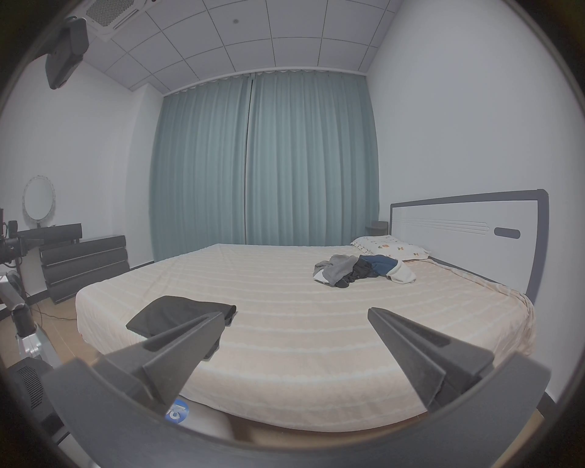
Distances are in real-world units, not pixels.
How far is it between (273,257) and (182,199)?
1.671 meters

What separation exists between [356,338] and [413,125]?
5.524 ft

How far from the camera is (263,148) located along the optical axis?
70.87 inches

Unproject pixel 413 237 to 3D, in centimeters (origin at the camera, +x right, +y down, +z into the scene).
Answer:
(104.3, 3.3, 115.6)

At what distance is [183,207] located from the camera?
1901mm

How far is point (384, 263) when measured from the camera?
0.723 meters

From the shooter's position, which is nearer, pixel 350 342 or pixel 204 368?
pixel 204 368

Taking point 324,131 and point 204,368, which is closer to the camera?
point 204,368

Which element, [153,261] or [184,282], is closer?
[184,282]

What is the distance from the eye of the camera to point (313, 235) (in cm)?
190.4

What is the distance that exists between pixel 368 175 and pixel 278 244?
142.7cm

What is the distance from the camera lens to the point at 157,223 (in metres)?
1.917

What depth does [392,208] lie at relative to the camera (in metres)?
1.520

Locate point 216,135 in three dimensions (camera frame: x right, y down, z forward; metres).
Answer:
(-1.014, -1.320, 1.790)

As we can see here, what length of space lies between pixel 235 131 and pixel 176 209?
1344 millimetres

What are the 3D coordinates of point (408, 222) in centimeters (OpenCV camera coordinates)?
(106.0, -10.2, 124.4)

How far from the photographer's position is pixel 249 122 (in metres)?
1.756

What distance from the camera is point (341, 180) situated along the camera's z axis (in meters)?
1.813

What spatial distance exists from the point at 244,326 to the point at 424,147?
1.638 meters

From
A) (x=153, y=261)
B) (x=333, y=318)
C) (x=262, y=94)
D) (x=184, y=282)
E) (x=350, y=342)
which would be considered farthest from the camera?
(x=153, y=261)

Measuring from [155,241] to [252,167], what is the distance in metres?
1.862

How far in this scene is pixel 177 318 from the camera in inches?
14.66

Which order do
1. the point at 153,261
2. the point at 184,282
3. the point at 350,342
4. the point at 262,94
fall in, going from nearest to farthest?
the point at 350,342
the point at 184,282
the point at 262,94
the point at 153,261
